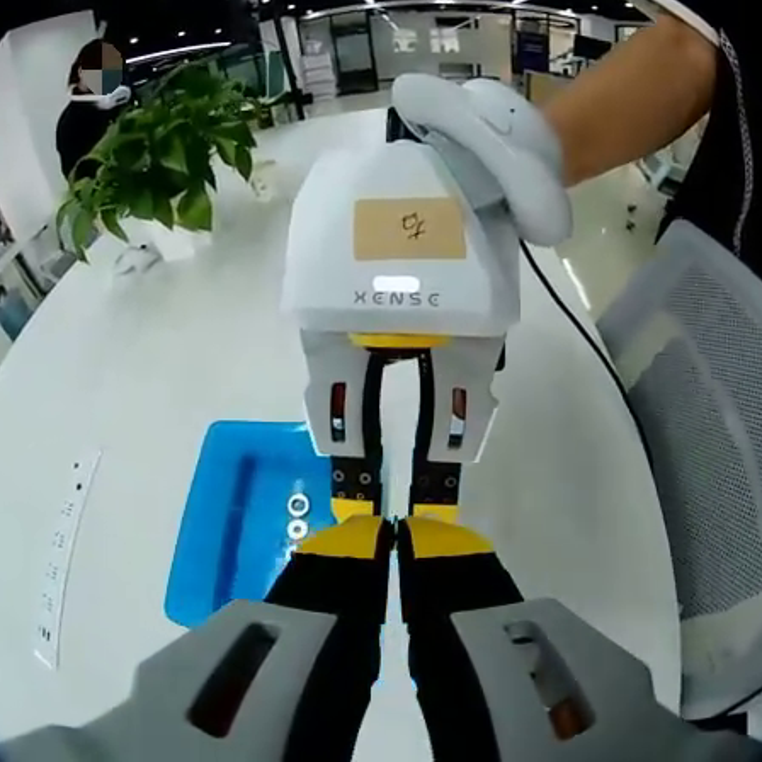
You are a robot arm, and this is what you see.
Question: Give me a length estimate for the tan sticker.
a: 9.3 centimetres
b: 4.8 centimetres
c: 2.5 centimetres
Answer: c: 2.5 centimetres

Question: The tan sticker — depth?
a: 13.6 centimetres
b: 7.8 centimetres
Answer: b: 7.8 centimetres

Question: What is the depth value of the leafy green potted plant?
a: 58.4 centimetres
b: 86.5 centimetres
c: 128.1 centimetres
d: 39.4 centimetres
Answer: d: 39.4 centimetres

